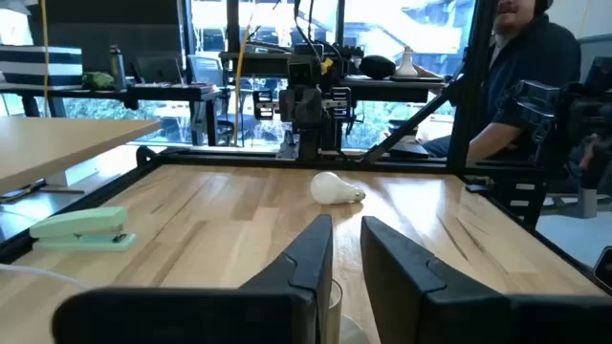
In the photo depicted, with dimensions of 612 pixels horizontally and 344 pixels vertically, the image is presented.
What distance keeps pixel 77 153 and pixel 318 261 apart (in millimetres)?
726

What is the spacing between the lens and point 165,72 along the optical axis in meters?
2.307

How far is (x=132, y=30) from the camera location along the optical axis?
270.0cm

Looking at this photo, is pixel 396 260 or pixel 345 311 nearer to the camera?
pixel 396 260

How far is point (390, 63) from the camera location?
116.9 centimetres

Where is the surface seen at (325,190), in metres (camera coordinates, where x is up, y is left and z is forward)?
(-0.027, -0.030, 0.547)

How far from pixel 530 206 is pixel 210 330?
0.931 meters

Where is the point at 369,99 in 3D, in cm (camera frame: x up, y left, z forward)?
(26.1, -21.1, 106.7)

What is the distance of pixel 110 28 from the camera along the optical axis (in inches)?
104.43

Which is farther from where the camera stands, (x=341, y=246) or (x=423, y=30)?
(x=423, y=30)

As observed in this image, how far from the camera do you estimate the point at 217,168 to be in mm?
751

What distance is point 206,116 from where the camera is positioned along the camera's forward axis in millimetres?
2302

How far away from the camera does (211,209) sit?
534mm

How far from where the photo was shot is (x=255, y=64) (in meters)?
1.054

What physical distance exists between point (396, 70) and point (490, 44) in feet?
1.831

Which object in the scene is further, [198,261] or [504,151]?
[504,151]

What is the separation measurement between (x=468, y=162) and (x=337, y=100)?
416 millimetres

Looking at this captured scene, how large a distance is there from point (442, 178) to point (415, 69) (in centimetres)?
66.9

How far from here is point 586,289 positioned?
357mm

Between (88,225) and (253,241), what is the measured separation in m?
0.212

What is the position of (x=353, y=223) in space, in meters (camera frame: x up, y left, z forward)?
(-0.076, -0.072, 0.498)

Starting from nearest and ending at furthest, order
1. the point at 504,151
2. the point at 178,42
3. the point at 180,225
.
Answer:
the point at 180,225 → the point at 504,151 → the point at 178,42

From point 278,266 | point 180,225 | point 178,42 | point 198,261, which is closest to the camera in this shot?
point 278,266
